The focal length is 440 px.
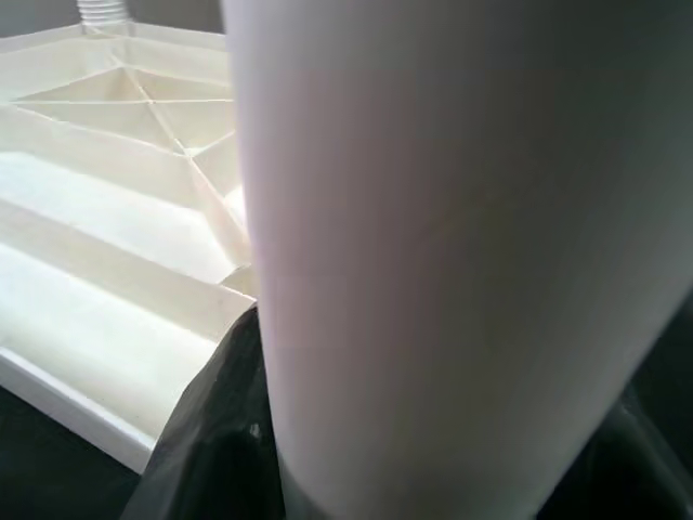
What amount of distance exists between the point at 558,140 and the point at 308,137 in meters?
0.027

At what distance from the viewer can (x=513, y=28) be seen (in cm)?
4.0

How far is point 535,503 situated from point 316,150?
0.056 meters

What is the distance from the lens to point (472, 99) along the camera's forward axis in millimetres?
43

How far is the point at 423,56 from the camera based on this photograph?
0.042 m

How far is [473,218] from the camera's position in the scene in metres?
0.047

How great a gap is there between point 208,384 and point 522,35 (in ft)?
0.188

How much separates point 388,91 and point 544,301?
1.18 inches

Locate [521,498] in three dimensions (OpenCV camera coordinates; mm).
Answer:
(24, 34, 59)

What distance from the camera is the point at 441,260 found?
0.162 ft

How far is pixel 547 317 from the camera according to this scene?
0.172ft

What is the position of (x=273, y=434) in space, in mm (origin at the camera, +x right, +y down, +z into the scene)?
(-10, 25, 60)

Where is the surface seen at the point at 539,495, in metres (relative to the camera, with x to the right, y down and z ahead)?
(0.027, 0.034, 0.060)

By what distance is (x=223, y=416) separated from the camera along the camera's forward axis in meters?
0.058

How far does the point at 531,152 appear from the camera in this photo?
44mm

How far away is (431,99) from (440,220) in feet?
0.041

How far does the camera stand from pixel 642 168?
0.046 m
